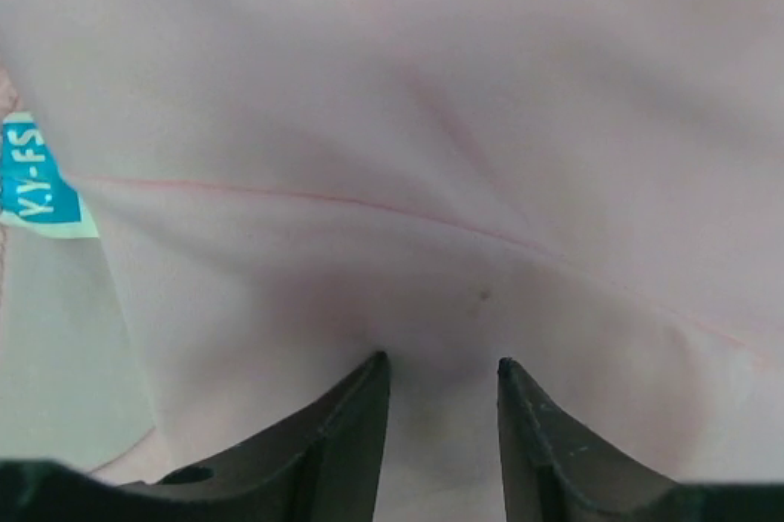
Prompt: Approach-axis distance from fingertips to the blue label, please.
Response: 1.1 centimeters.

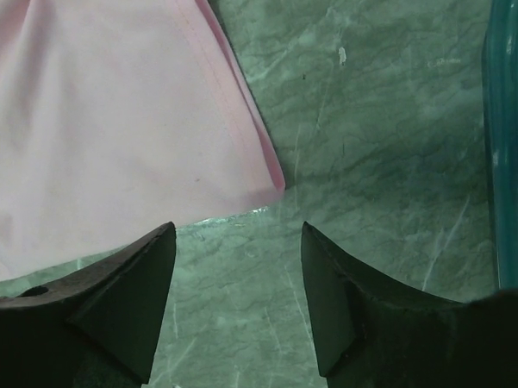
Prompt: Approach-axis distance from fingertips to the pink cloth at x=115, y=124, please.
Response: 8.1 centimeters.

